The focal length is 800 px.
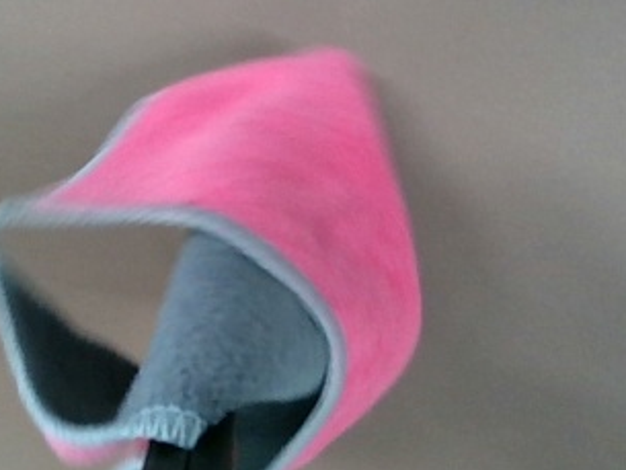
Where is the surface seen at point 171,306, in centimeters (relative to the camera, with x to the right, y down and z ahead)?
(-3.2, 1.6, 18.2)

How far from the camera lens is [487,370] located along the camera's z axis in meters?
0.348

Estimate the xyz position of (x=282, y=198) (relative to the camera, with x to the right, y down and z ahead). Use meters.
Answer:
(-0.008, -0.010, 0.210)

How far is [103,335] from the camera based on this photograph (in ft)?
1.138

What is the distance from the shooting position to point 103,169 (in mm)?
277

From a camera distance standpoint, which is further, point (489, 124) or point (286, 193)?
point (489, 124)

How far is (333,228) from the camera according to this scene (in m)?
0.216

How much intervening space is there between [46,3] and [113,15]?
0.092 ft

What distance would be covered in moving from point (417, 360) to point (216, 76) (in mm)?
146

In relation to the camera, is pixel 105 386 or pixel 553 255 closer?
pixel 105 386

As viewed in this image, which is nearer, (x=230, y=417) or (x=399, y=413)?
(x=230, y=417)

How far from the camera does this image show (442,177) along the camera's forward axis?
32.5 cm

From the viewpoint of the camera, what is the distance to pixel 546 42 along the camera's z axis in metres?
0.311

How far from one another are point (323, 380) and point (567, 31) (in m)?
0.193

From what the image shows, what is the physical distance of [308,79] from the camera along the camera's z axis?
0.300 metres

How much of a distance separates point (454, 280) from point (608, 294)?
63 mm

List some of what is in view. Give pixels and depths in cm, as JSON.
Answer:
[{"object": "towel", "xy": [280, 214], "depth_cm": 20.1}]

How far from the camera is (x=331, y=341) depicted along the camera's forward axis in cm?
18.2
